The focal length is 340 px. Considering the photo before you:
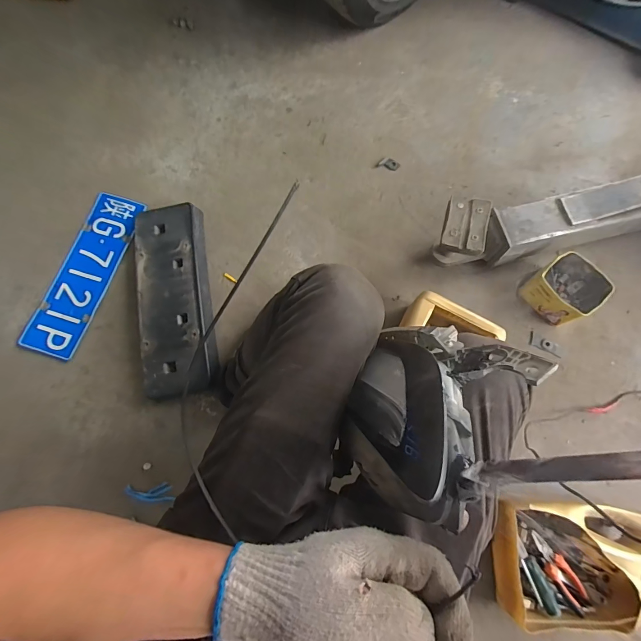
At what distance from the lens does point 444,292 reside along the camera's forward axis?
848 mm

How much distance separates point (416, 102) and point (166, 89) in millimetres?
745

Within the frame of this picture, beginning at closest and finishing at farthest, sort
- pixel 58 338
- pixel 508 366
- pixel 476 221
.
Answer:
pixel 508 366
pixel 476 221
pixel 58 338

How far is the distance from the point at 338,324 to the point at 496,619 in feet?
2.367

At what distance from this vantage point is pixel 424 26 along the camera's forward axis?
3.376ft

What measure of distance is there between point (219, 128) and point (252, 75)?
0.205 meters

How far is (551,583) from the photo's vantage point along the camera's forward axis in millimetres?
658

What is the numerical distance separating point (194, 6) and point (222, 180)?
658mm

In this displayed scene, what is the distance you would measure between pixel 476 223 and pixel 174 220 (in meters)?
0.708

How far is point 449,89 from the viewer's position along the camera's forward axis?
38.72 inches

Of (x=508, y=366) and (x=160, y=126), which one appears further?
(x=160, y=126)

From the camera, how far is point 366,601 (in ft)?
0.608

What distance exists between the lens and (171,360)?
752 mm

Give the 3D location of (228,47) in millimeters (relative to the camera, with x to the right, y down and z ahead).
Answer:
(-280, -836, 1021)

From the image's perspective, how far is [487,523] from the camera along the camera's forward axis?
13.69 inches

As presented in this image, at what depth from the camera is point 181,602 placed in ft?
0.684

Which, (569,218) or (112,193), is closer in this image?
(569,218)

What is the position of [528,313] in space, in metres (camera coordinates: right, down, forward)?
(0.512, -0.019, 0.824)

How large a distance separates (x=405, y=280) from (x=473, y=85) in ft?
2.157

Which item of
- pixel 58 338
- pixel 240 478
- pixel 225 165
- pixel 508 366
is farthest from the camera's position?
pixel 225 165

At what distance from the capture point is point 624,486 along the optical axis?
2.336 feet

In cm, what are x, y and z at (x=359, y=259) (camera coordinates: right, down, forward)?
(10.0, -15.7, 86.6)
